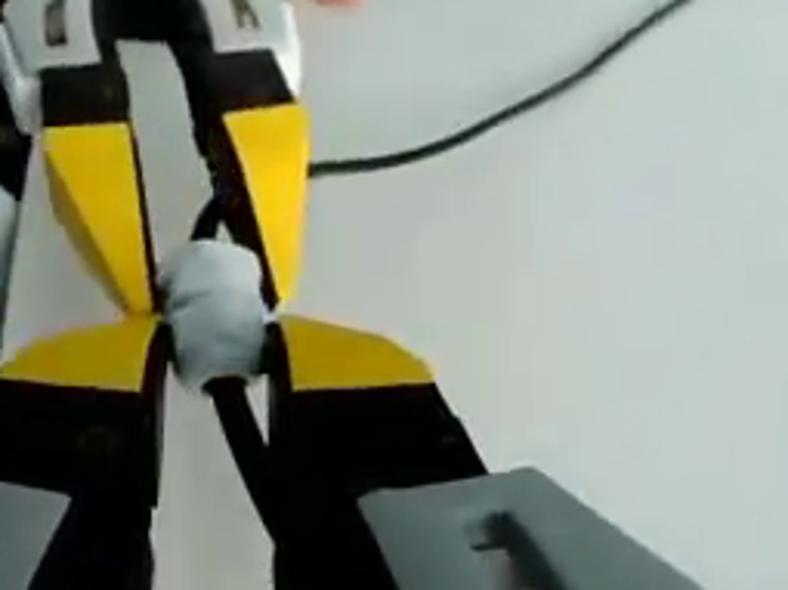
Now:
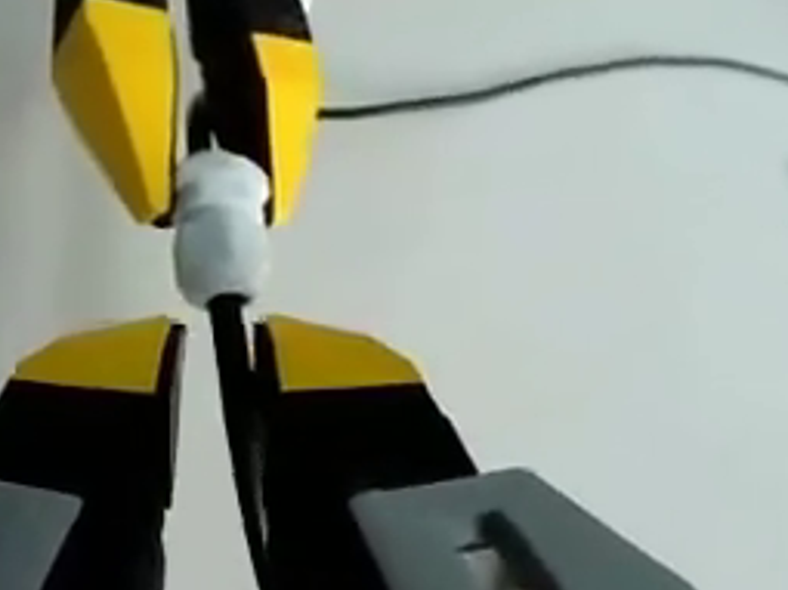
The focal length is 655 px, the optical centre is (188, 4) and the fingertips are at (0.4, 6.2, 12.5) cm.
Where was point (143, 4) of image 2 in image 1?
[105, 121]
